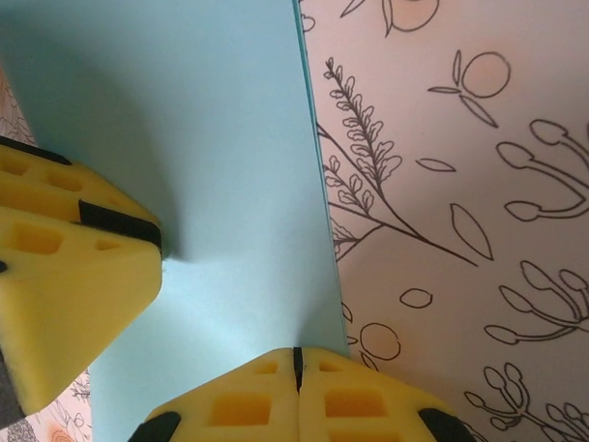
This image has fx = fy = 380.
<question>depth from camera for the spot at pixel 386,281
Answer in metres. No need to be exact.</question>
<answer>0.08 metres</answer>
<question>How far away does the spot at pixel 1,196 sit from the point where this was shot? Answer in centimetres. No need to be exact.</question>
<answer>9 centimetres</answer>
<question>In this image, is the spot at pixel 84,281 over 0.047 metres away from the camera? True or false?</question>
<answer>true</answer>
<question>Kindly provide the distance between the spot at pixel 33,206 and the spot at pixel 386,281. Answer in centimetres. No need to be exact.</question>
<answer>9 centimetres</answer>
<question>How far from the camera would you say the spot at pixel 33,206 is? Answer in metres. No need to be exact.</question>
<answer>0.09 metres</answer>
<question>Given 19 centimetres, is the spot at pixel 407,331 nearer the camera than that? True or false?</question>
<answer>true</answer>
